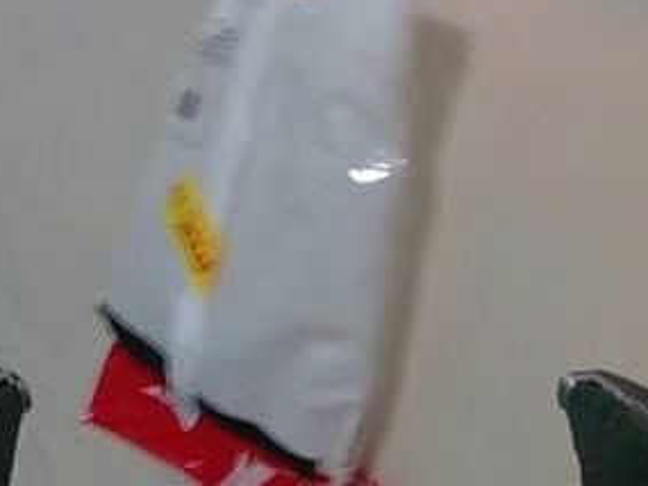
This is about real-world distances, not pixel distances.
Q: Measure the straight-line distance from point (223, 341) to point (239, 294).
A: 12 mm.
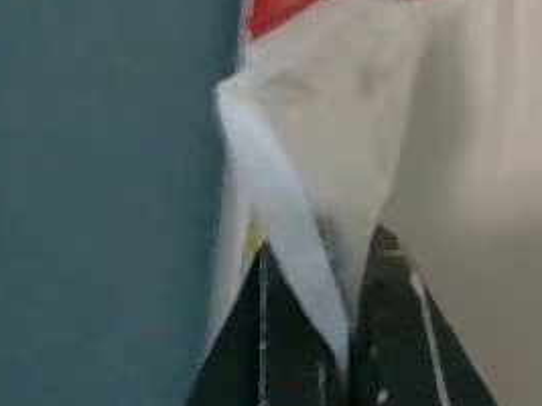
Q: Measure the straight-line distance from point (80, 236) to point (277, 344).
A: 188 mm.
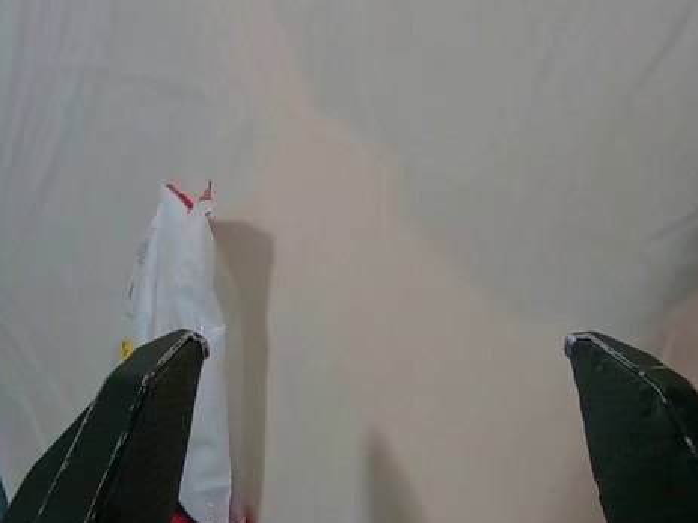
Q: Measure the straight-line distance from point (68, 15) to point (386, 305).
A: 479 mm.
